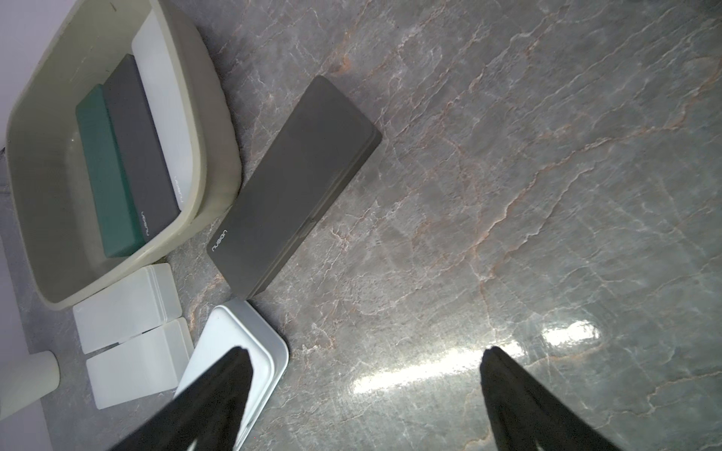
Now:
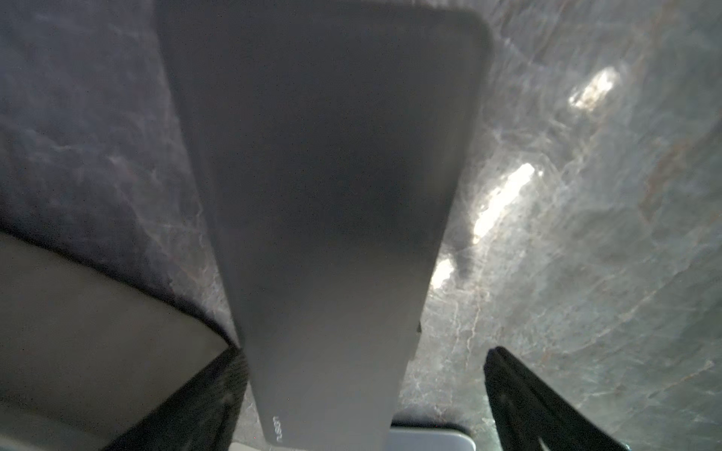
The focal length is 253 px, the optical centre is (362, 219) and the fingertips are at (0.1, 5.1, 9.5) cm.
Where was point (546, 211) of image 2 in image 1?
[382, 218]
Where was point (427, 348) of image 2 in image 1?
[308, 262]
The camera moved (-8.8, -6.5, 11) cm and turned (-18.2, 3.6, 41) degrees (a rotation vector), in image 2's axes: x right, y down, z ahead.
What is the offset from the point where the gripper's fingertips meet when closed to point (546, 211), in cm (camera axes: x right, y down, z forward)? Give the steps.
Match in image 1: (382, 218)
Lens distortion: small
Without the rotation = (382, 218) rotated by (18.2, -3.6, -41) degrees = (333, 134)
Shift in x = 333 - 546 = -213 px
Pixels from centre = 333 - 362 = -29 px
Depth = (focal length × move right - pixels from centre × move ahead) / shift = (253 × (-8.8) - (-29) × 11) / (-213) = (-2226.4 - (-319)) / (-213) = -1907.4 / (-213) = 9.0 cm
Right of the camera = (x - centre x) × depth / focal length = (546 - 362) × 9.0 / 253 = 6.5 cm
Down from the camera = (y - centre y) × depth / focal length = (211 - 219) × 9.0 / 253 = -0.3 cm
Offset = (right, down, depth) - fingertips = (6.5, -0.3, 9.0) - (0.1, 5.1, 9.5) = (6.4, -5.4, -0.5) cm
Would the fingertips close on that exact spot? no
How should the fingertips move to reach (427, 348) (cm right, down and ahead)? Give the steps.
Match in image 1: (308, 262)
Lens distortion: small
Without the rotation = (308, 262) rotated by (18.2, -3.6, -41) degrees = (308, 218)
Shift in y = 218 - 348 = -130 px
Pixels from centre = 218 - 219 = -1 px
Depth = (focal length × move down - pixels from centre × move ahead) / shift = (253 × (-6.5) - (-1) × 11) / (-130) = (-1644.5 - (-11)) / (-130) = -1633.5 / (-130) = 12.6 cm
Right of the camera ≈ 3.2 cm
Down from the camera ≈ 5.9 cm
Offset = (right, down, depth) - fingertips = (3.2, 5.9, 12.6) - (0.1, 5.1, 9.5) = (3.1, 0.8, 3.1) cm
Would the fingertips close on that exact spot? no
